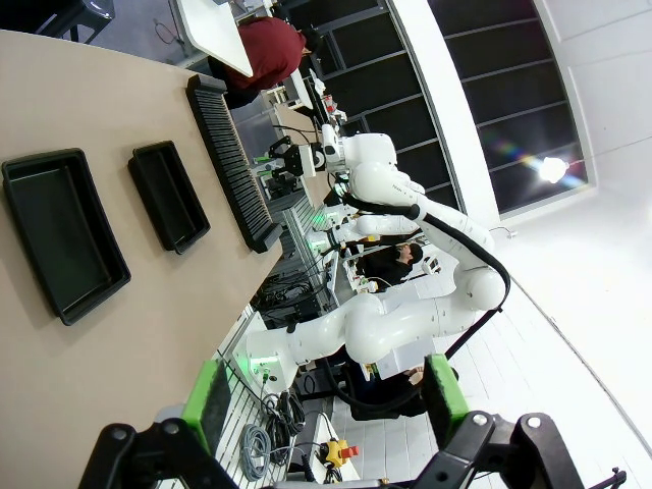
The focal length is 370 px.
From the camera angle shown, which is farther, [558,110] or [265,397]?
[558,110]

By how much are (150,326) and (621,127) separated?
208.41 inches

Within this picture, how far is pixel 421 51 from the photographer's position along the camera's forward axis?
460.9 cm

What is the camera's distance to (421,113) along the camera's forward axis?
498.3cm

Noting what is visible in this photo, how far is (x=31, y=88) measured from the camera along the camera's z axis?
335 millimetres

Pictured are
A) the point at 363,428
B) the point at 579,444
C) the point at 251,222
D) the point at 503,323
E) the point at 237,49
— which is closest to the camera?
the point at 251,222

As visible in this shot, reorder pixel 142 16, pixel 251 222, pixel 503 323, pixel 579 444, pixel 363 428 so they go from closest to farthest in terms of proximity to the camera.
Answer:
1. pixel 251 222
2. pixel 579 444
3. pixel 142 16
4. pixel 363 428
5. pixel 503 323

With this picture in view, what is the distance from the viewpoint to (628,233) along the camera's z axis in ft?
10.838

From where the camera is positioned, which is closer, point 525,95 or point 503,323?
point 503,323

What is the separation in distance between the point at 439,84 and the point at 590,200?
2788 millimetres

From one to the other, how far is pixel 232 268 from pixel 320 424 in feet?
2.512

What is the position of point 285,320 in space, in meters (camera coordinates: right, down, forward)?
(-0.271, 0.470, 2.404)

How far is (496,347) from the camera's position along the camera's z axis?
3.135 metres

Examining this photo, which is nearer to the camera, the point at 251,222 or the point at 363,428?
the point at 251,222

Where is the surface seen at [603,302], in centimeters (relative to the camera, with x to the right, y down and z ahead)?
(263.8, 50.0, 277.7)

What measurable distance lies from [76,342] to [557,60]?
610.3 cm

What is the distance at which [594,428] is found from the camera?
183.9 centimetres

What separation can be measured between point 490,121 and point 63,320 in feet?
18.168

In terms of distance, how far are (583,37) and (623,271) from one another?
3099 millimetres

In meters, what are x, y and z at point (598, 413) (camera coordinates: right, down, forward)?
(1.951, 1.173, 1.928)

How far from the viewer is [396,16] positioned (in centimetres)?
453.5

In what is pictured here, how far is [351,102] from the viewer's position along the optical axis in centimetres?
510.1

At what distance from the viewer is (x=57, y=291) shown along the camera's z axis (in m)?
0.337
